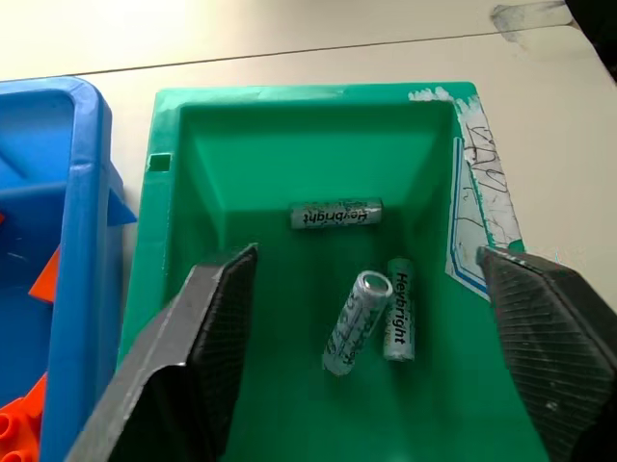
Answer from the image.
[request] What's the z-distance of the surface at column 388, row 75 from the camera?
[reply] 10.9 inches
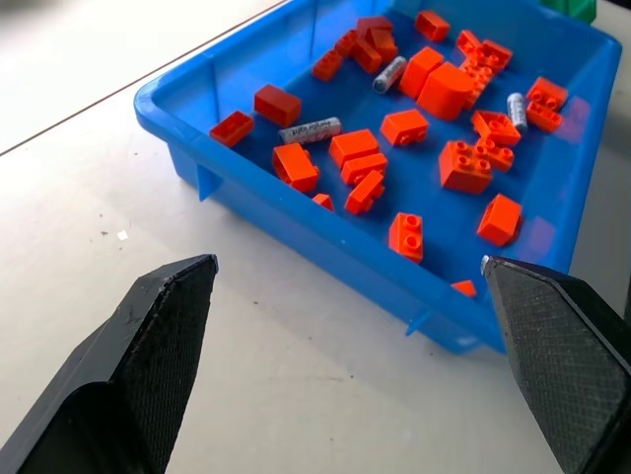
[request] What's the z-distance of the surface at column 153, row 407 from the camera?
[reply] 2.6 inches
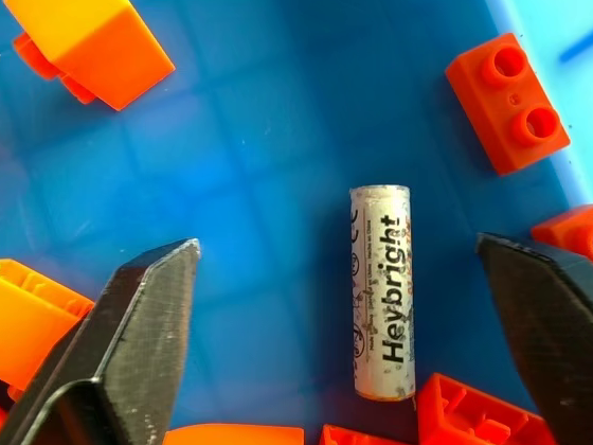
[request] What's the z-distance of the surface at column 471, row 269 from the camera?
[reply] 4.0 inches
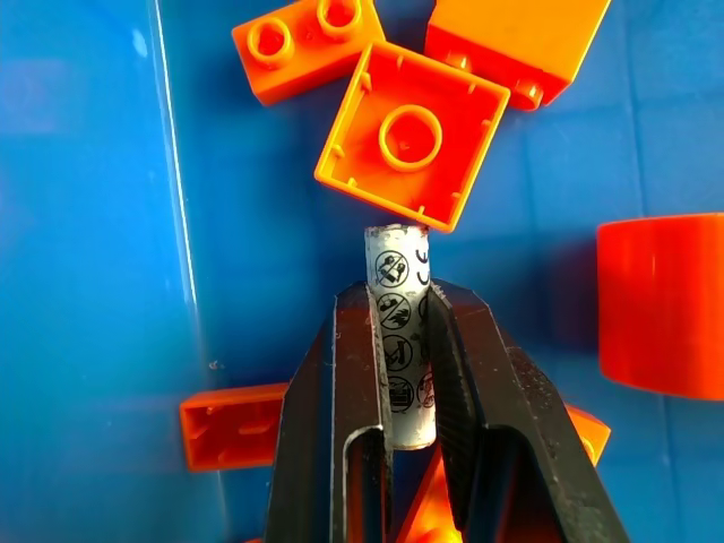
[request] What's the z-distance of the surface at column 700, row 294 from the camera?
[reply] 2.9 inches
